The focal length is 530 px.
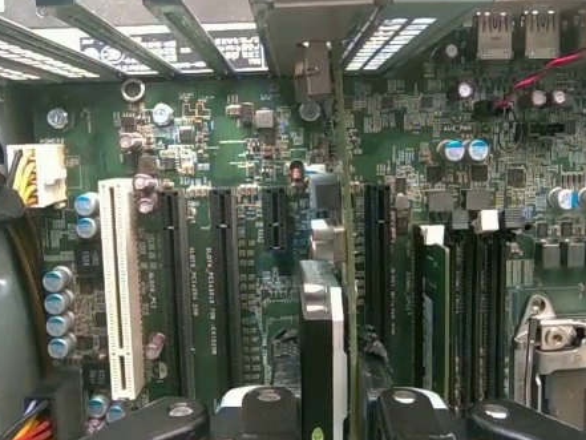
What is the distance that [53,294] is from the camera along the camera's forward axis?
209 mm

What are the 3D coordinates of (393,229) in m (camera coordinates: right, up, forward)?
(0.041, -0.004, 0.213)

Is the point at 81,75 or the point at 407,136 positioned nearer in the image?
the point at 81,75

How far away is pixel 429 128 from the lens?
20.7 cm

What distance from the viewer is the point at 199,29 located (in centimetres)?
12.5

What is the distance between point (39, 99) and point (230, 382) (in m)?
0.137

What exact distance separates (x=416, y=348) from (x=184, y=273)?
0.100 meters

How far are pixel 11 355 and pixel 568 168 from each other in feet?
0.760

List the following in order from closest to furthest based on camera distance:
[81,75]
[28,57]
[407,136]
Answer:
[28,57] < [81,75] < [407,136]

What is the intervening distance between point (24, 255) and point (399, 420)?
164 millimetres

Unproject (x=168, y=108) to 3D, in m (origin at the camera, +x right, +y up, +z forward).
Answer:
(-0.049, 0.044, 0.205)

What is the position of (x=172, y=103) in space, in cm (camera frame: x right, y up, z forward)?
(-4.8, 4.6, 20.6)

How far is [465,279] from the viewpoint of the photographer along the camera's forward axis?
8.40 inches

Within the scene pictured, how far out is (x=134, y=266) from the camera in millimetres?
210

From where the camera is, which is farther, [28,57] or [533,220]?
[533,220]

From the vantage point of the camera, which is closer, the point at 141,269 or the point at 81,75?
the point at 81,75

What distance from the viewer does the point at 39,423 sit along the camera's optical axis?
19.6 cm

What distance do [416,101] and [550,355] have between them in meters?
0.118

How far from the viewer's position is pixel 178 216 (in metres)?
0.205

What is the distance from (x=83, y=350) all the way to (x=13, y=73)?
11.2 centimetres

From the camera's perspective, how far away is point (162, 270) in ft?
0.701

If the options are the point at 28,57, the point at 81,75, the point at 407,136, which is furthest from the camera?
the point at 407,136

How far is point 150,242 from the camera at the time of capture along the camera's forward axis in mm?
212
